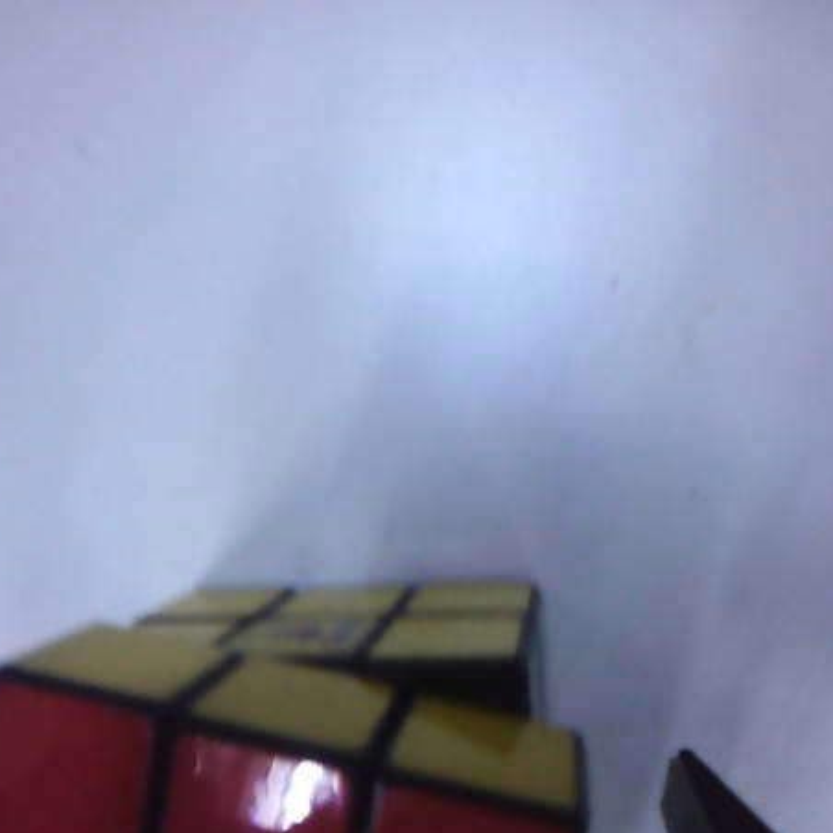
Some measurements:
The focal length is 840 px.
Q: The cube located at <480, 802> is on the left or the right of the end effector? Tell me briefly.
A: To grasp the cube located at <480, 802>, the jaws have to slide right.
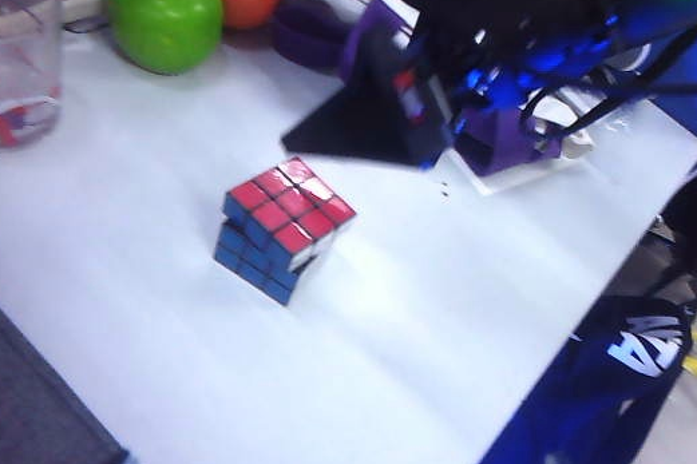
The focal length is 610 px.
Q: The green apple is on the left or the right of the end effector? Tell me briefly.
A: To grasp the green apple, the jaws have to slide left.
